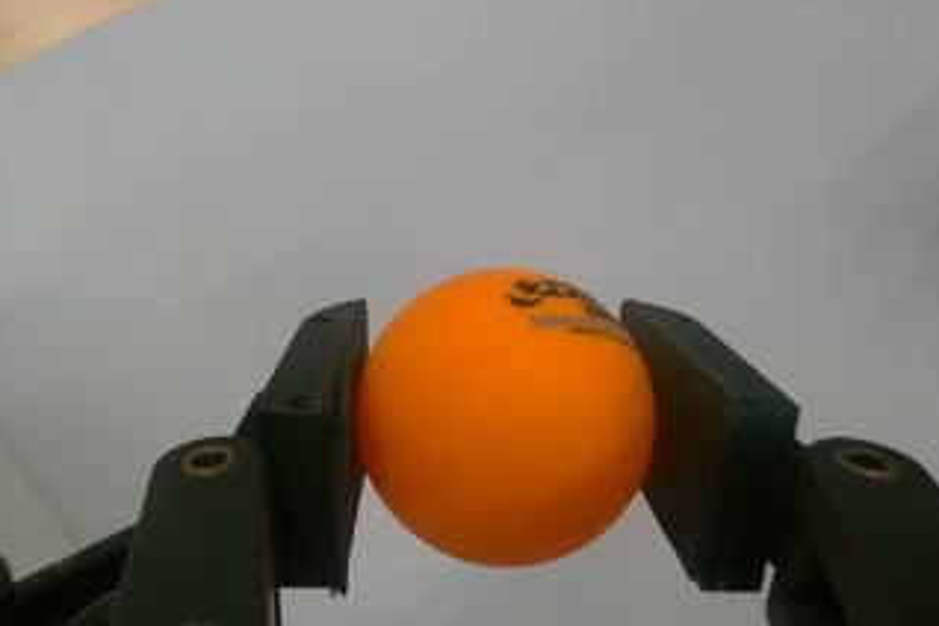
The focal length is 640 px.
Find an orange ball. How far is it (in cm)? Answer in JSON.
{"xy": [503, 411], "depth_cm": 8.0}
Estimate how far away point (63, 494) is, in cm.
21.6
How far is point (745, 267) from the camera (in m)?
0.283
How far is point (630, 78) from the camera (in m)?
0.324
